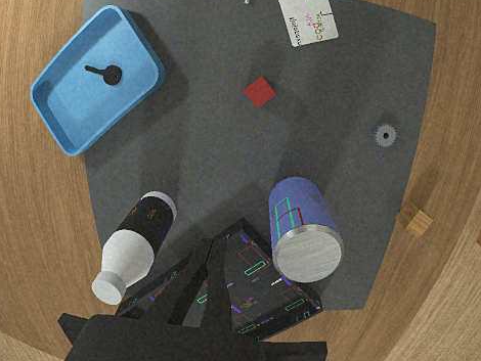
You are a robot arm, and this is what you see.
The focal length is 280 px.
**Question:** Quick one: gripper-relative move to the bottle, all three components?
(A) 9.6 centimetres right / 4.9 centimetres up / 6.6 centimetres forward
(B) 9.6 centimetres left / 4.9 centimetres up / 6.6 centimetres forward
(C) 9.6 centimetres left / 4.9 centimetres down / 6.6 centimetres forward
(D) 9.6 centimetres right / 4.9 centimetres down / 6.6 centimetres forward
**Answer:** (C) 9.6 centimetres left / 4.9 centimetres down / 6.6 centimetres forward

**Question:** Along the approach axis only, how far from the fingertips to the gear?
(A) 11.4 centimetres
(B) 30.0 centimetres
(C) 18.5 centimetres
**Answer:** (C) 18.5 centimetres

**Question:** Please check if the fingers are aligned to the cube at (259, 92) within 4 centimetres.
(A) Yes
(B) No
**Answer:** (B) No

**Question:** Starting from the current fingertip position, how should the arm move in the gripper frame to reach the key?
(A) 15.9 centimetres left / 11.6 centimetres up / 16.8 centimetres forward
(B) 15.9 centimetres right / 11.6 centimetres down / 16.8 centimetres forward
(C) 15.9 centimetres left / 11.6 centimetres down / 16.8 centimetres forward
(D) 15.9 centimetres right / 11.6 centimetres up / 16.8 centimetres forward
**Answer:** (A) 15.9 centimetres left / 11.6 centimetres up / 16.8 centimetres forward

